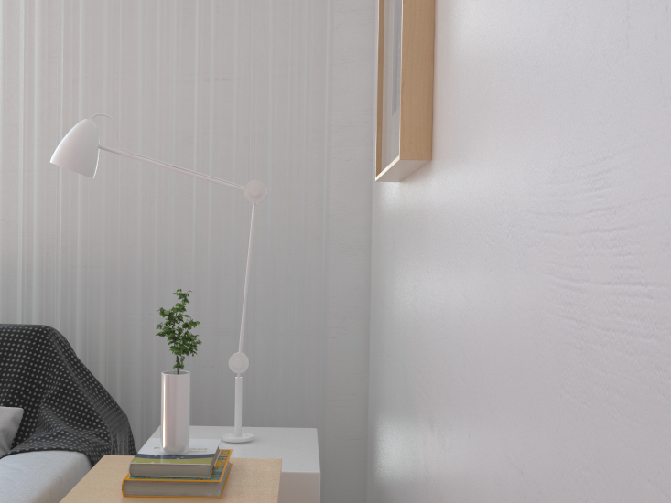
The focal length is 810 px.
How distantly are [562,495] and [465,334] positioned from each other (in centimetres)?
38

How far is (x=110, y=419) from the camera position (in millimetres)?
2053

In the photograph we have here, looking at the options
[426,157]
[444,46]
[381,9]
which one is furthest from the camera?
[381,9]

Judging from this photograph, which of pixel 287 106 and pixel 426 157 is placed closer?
pixel 426 157

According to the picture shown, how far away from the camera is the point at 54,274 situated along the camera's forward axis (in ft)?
7.46

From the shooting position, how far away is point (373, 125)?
2.36 m

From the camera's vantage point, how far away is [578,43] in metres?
0.60

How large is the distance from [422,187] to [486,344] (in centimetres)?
54

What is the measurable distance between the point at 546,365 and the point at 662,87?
27 cm

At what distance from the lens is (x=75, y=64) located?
7.43 ft

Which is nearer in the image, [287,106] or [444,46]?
[444,46]

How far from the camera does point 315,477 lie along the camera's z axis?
1.65 metres

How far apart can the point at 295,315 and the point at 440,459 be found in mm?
1185

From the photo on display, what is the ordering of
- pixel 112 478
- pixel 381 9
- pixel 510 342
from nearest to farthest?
pixel 510 342
pixel 112 478
pixel 381 9

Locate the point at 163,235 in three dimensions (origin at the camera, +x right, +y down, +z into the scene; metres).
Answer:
(-0.49, -0.05, 2.29)

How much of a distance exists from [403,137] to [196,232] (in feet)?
3.81

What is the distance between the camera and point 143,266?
7.58 ft

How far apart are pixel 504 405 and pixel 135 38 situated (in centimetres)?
182

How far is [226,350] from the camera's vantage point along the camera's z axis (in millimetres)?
2292

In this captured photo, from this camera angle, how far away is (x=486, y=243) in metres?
0.89

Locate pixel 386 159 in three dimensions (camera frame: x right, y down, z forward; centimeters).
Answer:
(10, -17, 153)

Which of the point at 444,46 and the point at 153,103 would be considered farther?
the point at 153,103

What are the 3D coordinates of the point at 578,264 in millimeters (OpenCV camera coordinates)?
(174, 10, 593)
